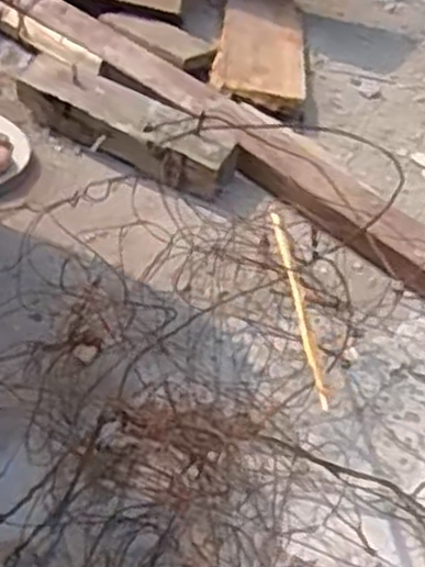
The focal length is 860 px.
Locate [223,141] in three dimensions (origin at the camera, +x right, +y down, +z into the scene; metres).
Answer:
(0.009, -0.118, 0.704)

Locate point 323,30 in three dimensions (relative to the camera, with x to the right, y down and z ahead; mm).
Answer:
(118, -271, 912)

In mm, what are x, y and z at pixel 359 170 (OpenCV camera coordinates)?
(132, -101, 771)

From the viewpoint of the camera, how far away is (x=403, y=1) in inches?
37.85

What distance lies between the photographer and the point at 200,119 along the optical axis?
721 mm

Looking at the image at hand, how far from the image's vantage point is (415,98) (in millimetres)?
840

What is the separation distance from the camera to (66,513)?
1.724 feet

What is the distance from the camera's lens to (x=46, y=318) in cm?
62.7

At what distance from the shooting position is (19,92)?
74.3cm

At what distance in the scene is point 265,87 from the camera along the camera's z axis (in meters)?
0.775

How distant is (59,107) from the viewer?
0.726 m

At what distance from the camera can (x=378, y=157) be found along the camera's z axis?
76.5 cm
